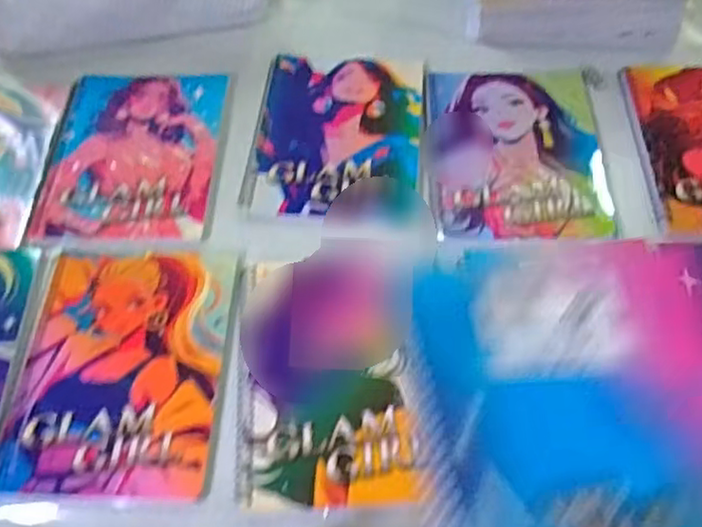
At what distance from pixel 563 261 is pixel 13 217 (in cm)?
45.3

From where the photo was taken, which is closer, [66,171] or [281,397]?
[281,397]

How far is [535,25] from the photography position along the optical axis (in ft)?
2.138

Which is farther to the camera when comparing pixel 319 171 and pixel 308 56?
pixel 308 56

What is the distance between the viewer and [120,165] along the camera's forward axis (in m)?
0.613

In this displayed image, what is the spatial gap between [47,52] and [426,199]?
416 millimetres

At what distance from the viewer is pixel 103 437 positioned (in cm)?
47.9

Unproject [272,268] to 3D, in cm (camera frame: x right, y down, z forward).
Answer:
(-6.3, 0.4, 55.1)

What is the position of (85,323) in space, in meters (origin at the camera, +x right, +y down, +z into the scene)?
(-0.203, 0.046, 0.526)

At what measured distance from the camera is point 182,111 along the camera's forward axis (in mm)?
650

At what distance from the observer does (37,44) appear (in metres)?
0.688

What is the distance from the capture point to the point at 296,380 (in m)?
0.499

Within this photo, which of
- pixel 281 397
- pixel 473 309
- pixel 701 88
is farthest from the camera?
pixel 701 88

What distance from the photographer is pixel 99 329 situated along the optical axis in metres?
0.523

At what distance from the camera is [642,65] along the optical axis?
26.27 inches

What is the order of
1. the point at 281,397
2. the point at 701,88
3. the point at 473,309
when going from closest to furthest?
the point at 473,309 < the point at 281,397 < the point at 701,88

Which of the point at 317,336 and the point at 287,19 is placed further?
the point at 287,19

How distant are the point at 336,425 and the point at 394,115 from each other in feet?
0.984

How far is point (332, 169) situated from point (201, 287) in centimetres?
15.7

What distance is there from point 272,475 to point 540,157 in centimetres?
35.1

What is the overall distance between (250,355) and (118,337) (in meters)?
0.103

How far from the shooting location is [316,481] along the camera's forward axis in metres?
0.456

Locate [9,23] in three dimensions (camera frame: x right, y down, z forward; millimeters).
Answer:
(-333, -235, 672)
